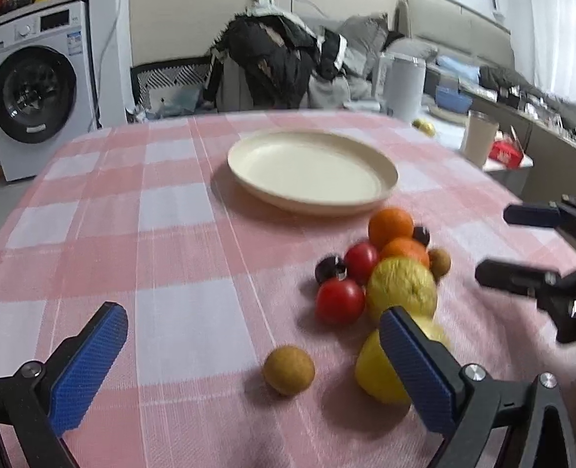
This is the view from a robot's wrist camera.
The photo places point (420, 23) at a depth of 1830 mm.
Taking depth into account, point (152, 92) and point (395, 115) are 1454 mm apart.
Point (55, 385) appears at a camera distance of 54 mm.
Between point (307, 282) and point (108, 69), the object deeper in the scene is point (108, 69).
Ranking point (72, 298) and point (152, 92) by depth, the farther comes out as point (152, 92).
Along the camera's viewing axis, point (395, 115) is 931 mm out.
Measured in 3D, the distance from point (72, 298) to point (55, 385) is 166 mm.
